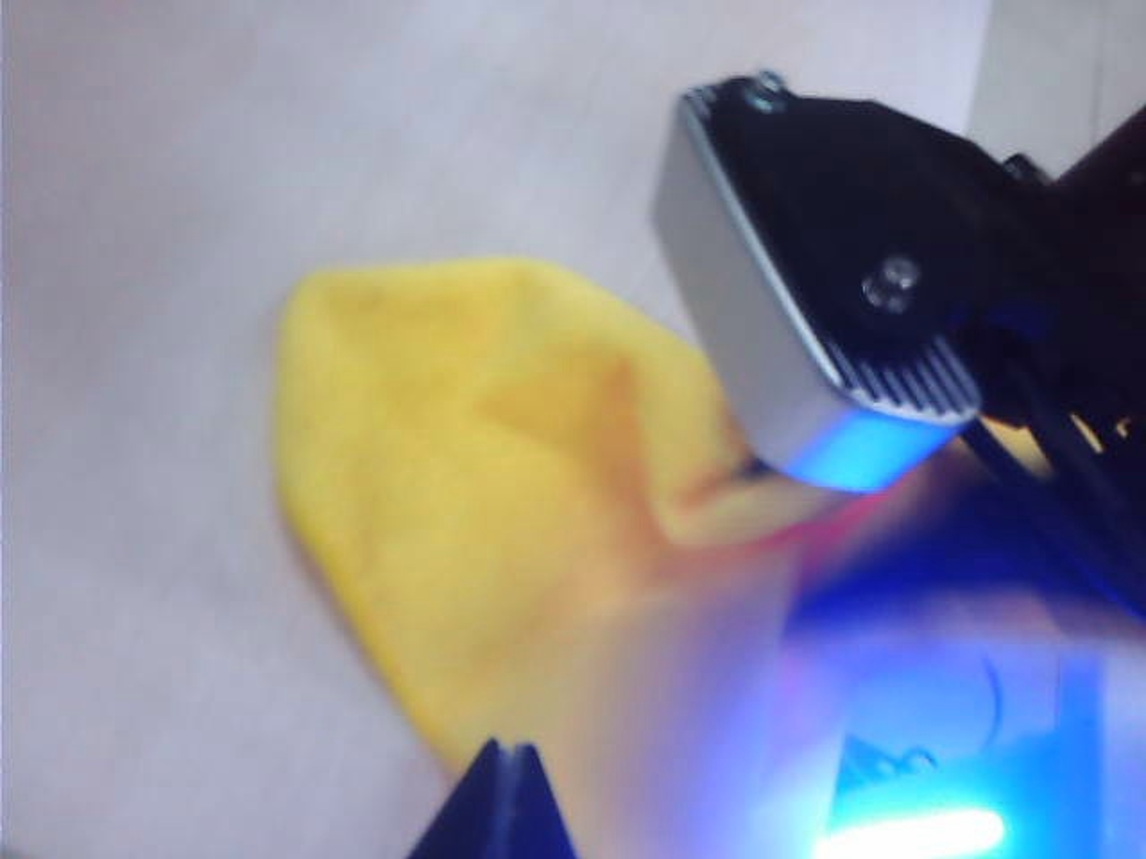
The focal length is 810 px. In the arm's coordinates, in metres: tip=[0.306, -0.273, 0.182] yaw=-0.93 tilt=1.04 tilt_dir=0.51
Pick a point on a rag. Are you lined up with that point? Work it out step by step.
Rag: at (484, 519)
Where the gripper would land if it went straight down: (428, 834)
Gap right in the image: about 0.006 m
Gap up in the image: about 0.085 m
Image right, in the arm's axes = (cos(yaw), sin(yaw)) = (cos(-0.93), sin(-0.93)) = (0.598, -0.802)
Image up, in the arm's axes = (-sin(yaw), cos(yaw)) = (0.802, 0.598)
Move = gap right * image right + gap up * image up = 0.006 * (0.598, -0.802) + 0.085 * (0.802, 0.598) = (0.072, 0.046) m
Target = tip + move = (0.306, -0.273) + (0.072, 0.046) = (0.378, -0.227) m
Distance to move = sqrt(0.072^2 + 0.046^2) = 0.085 m
Lined up (within 0.02 m)? 0.085 >= 0.02, so no
